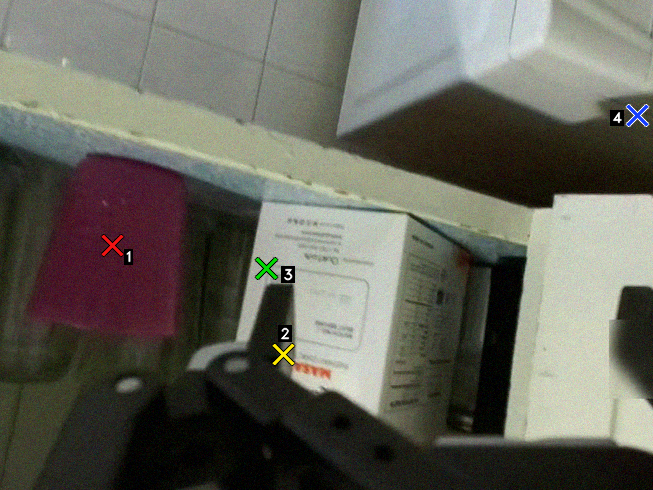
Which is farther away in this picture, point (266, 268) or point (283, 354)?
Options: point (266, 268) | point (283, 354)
point (266, 268)
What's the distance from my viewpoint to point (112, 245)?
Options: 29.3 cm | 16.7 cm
29.3 cm
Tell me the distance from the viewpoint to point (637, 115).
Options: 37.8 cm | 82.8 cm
37.8 cm
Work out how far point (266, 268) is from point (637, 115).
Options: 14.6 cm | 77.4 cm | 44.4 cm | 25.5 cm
25.5 cm
